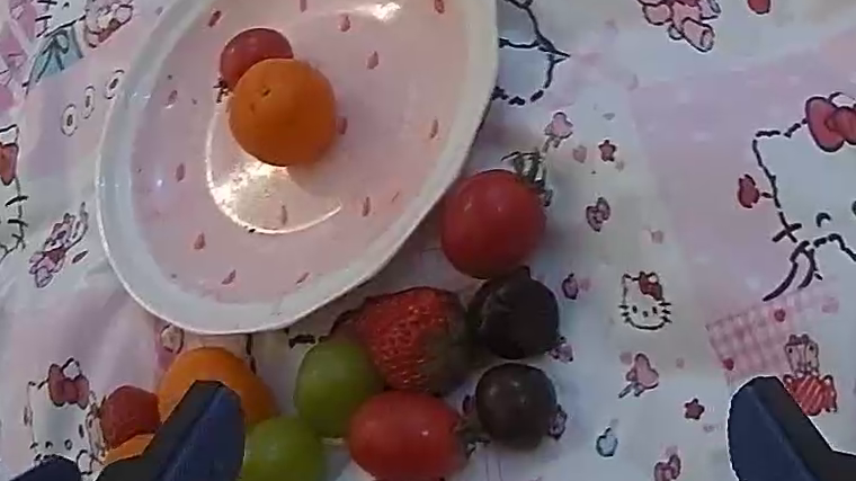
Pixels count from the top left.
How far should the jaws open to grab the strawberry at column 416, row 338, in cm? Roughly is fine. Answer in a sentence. A grasp on the strawberry at column 416, row 338 requires a jaw opening of about 3 cm.
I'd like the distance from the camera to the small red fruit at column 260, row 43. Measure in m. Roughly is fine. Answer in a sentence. From where the picture was taken, the small red fruit at column 260, row 43 is about 0.28 m away.
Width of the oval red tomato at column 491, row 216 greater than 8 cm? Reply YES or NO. NO.
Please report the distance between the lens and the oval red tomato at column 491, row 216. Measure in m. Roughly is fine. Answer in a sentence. The oval red tomato at column 491, row 216 sits 0.21 m from the camera.
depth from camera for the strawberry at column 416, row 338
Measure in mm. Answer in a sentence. Relative to the camera, the strawberry at column 416, row 338 sits at a depth of 199 mm.
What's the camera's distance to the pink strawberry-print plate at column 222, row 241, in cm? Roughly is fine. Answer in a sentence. The distance from the camera to the pink strawberry-print plate at column 222, row 241 is 28 cm.
